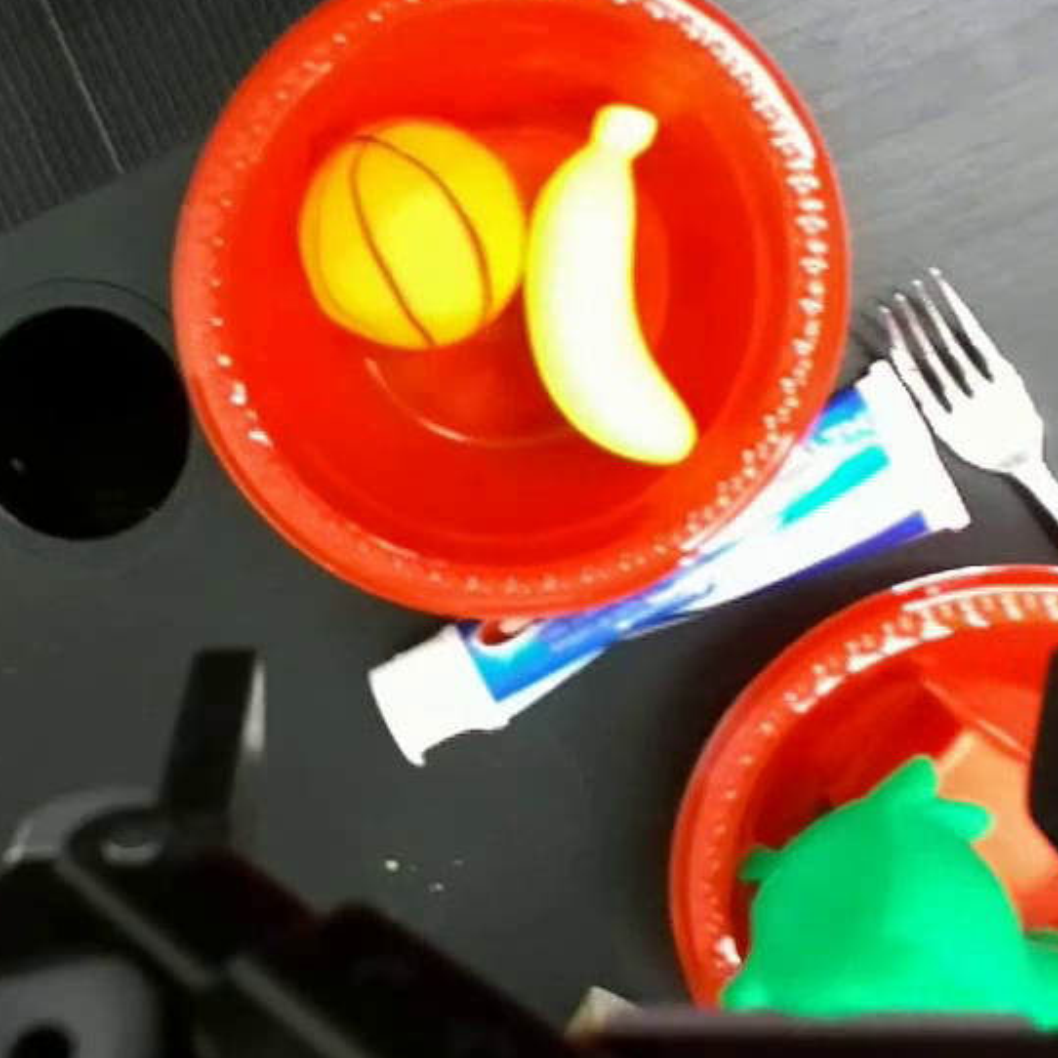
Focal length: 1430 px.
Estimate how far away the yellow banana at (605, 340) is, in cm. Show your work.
Physical span ≈ 8.3 cm
Edges: (581, 146), (621, 458)
Span in pixels = √((621 − 581)² + (458 − 146)²) = 315 px
Depth = focal length × physical span / span in pixels = 1430 × 8.3 / 315 = 37.7 cm
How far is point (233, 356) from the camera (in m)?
0.386
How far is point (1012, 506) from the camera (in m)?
0.414
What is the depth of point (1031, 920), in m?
0.399
